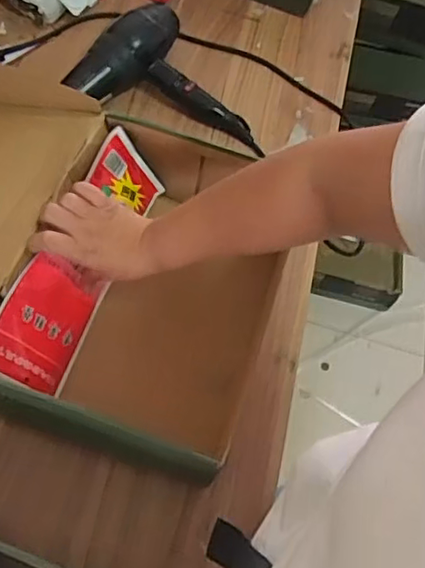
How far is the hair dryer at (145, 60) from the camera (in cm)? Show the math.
Edge pixels: (61, 82), (264, 154)
True size ≈ 30.5 cm
Size in pixels = √((264 - 61)² + (154 - 82)²) = 215 px
Focal length ≈ 580 px
Depth = focal length × true size / size in pixels = 580 × 30.5 / 215 = 82.3 cm
